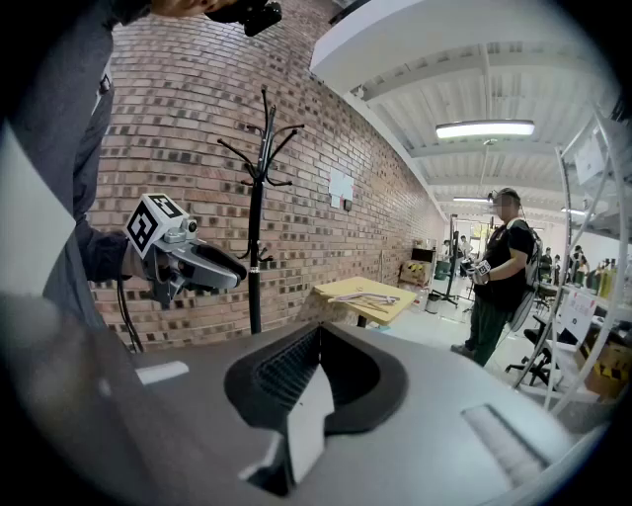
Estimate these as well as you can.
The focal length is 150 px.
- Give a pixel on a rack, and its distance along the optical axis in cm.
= x=258, y=217, 57 centimeters
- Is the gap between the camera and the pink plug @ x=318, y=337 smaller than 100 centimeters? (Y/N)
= No pink plug in this image
